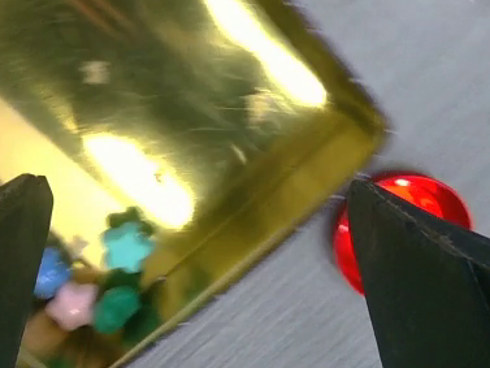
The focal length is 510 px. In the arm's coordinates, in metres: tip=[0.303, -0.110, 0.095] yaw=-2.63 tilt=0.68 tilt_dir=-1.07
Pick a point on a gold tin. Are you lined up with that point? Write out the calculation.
Gold tin: at (56, 16)
Going straight down, the gripper lands at: (198, 131)
Gap right in the picture ~ -0.060 m
Gap up in the picture ~ 0.051 m
Picture right, in the arm's axes = (cos(yaw), sin(yaw)) = (cos(-2.63), sin(-2.63)) = (-0.872, -0.490)
Picture up, in the arm's axes = (-sin(yaw), cos(yaw)) = (0.490, -0.872)
Move = gap right * picture right + gap up * picture up = -0.060 * (-0.872, -0.490) + 0.051 * (0.490, -0.872) = (0.077, -0.015) m
Goal = tip + move = (0.303, -0.110) + (0.077, -0.015) = (0.380, -0.125) m
Distance to move = sqrt(0.077**2 + (-0.015)**2) = 0.078 m
Lined up (within 0.02 m)? 0.078 >= 0.02, so no
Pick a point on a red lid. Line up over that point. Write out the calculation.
Red lid: at (417, 189)
Going straight down, the gripper lands at: (198, 131)
Gap right in the picture ~ 0.102 m
Gap up in the picture ~ -0.029 m
Picture right, in the arm's axes = (cos(yaw), sin(yaw)) = (cos(-2.63), sin(-2.63)) = (-0.872, -0.490)
Picture up, in the arm's axes = (-sin(yaw), cos(yaw)) = (0.490, -0.872)
Move = gap right * picture right + gap up * picture up = 0.102 * (-0.872, -0.490) + (-0.029) * (0.490, -0.872) = (-0.103, -0.025) m
Goal = tip + move = (0.303, -0.110) + (-0.103, -0.025) = (0.200, -0.135) m
Distance to move = sqrt((-0.103)**2 + (-0.025)**2) = 0.106 m
Lined up to begin with (within 0.02 m)? 0.106 >= 0.02, so no
